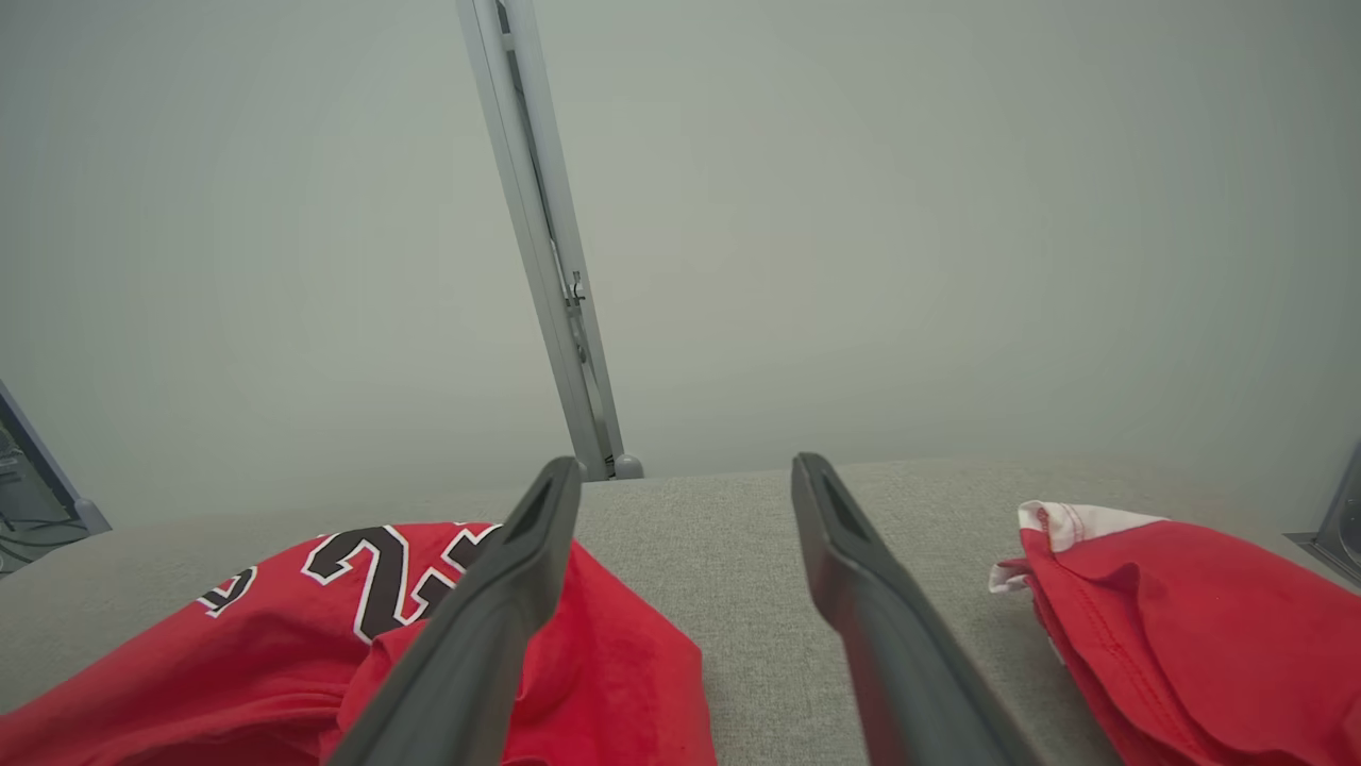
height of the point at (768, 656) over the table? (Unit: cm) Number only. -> 0.0
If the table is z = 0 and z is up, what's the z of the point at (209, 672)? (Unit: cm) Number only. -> 6.4
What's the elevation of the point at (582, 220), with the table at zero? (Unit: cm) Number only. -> 21.9
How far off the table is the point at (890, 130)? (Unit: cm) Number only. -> 26.4
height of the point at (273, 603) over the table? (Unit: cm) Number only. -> 8.2
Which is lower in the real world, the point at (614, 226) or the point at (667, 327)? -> point at (667, 327)
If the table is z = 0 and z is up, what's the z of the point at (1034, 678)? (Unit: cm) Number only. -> 0.0
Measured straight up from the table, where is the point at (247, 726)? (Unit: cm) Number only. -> 5.4
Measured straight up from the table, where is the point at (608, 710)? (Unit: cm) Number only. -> 3.4
